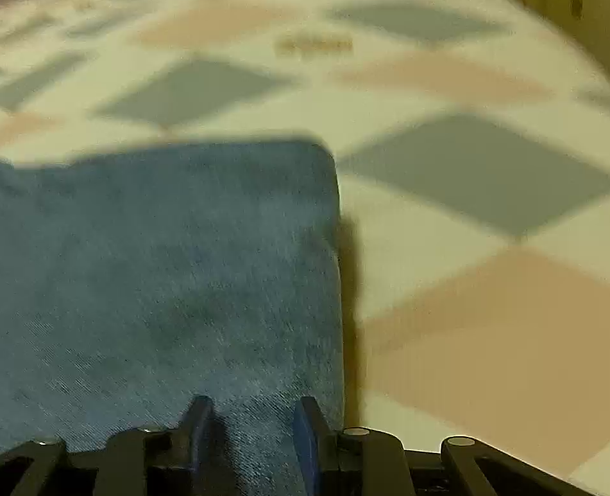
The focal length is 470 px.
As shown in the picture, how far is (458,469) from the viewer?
79 mm

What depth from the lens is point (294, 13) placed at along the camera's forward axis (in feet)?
1.706

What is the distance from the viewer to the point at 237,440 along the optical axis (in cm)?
15.0

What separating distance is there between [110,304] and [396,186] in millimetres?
186

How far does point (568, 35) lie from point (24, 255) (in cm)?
218.6

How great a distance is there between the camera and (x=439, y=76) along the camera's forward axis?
41.4 cm

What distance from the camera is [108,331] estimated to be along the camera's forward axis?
20.1 centimetres

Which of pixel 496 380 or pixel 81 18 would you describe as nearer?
pixel 496 380

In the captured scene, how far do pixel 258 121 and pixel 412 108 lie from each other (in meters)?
0.124

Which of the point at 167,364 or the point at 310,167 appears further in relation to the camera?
the point at 310,167

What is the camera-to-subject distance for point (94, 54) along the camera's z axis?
539 millimetres

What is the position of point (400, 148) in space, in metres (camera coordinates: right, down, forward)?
(0.068, -0.071, 0.332)

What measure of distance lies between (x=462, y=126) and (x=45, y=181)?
1.001 feet

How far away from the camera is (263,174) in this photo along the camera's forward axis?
0.809 feet

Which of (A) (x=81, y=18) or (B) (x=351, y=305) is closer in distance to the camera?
(B) (x=351, y=305)

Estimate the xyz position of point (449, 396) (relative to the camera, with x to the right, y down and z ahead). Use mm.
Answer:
(64, 63, 196)

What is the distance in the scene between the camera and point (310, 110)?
0.382 metres

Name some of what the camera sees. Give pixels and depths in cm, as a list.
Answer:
- garment (131,289): 21.2 cm
- quilt (484,174): 30.8 cm
